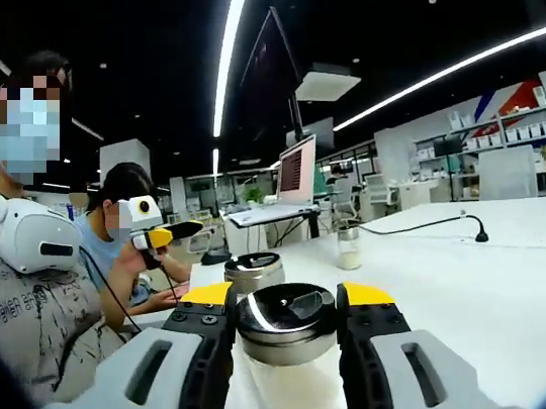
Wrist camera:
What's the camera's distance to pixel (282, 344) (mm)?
81 mm.
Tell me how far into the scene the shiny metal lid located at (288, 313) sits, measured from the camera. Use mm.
98 mm.
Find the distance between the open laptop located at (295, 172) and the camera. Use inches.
32.6 in.
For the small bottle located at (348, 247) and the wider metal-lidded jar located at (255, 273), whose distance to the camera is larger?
The small bottle.
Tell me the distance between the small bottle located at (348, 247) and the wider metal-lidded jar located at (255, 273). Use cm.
29.5 cm.
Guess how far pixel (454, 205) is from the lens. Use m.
0.752 m.
